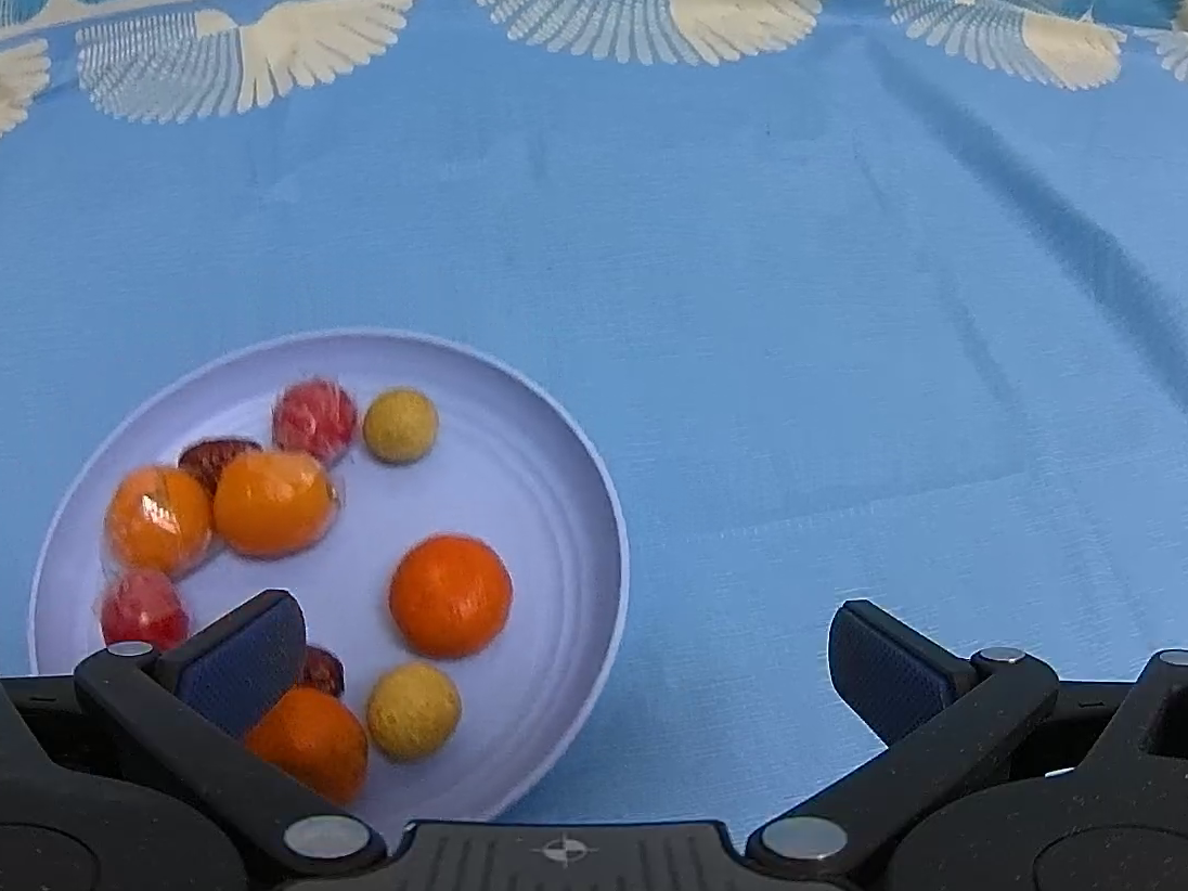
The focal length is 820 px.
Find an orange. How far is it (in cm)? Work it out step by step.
Pixel: (451, 593)
Edge pixels: (423, 541), (478, 650)
Size in the image = sqrt((478 - 423)^2 + (650 - 541)^2) = 122 px
True size ≈ 3.6 cm
Distance = focal length * true size / size in the image = 820 * 3.6 / 122 = 24.2 cm
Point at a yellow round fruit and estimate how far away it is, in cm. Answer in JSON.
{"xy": [414, 700], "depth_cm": 21.2}
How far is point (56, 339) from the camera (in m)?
0.342
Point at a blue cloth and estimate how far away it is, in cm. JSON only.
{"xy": [1083, 377], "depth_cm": 31.7}
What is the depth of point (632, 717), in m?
0.232
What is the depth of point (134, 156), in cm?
44.1
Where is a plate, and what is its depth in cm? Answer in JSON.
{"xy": [511, 470], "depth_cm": 28.6}
